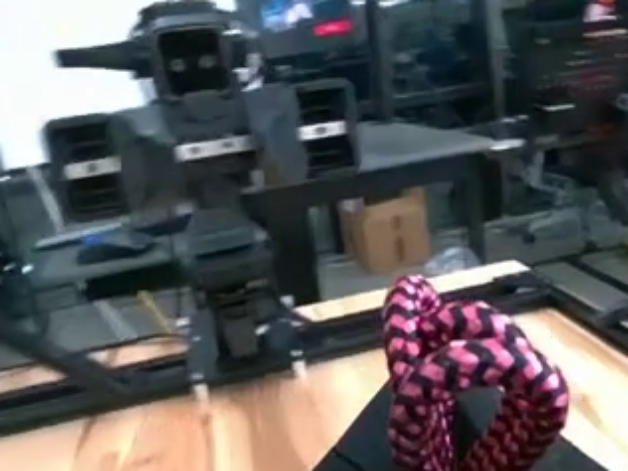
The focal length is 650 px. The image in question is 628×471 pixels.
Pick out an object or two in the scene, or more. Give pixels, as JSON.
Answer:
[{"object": "magenta-red USB-C cable", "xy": [462, 386]}]

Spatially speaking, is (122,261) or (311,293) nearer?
(122,261)

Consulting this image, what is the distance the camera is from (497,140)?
7.709ft

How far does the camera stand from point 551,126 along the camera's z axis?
2.234 metres

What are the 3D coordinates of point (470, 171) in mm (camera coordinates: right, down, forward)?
(274, -110, 1111)

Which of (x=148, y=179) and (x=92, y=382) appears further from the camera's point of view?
(x=92, y=382)

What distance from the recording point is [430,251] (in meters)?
3.361

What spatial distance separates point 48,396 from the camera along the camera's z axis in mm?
702

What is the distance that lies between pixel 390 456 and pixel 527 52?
7.601 feet

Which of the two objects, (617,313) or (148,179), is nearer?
(148,179)

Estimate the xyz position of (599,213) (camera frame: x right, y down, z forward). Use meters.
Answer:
(1.519, -0.117, 3.305)

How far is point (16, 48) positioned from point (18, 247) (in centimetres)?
99.6

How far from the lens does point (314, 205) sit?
1069 millimetres

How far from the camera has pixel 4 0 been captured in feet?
9.068

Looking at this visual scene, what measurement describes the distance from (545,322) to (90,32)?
2616mm

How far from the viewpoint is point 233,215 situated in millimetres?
685

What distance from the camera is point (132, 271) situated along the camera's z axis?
39.50 inches

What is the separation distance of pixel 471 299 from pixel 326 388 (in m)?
0.234
